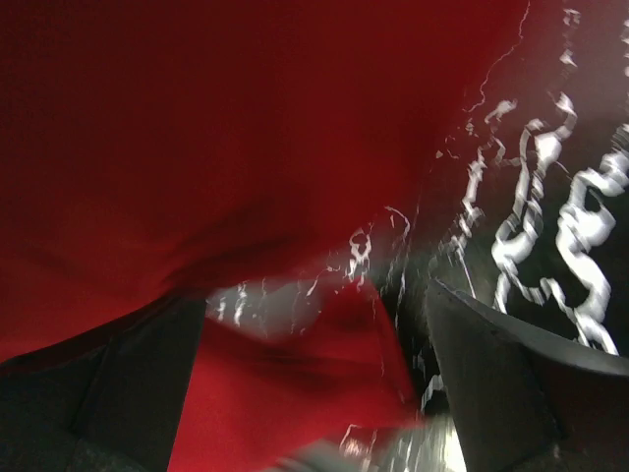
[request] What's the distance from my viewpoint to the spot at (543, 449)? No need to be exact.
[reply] 7 cm
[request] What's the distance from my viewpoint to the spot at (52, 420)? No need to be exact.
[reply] 6 cm
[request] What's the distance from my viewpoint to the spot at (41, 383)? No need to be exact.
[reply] 6 cm
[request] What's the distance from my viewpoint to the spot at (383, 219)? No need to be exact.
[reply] 33 cm
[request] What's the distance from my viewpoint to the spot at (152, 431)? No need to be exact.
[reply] 10 cm
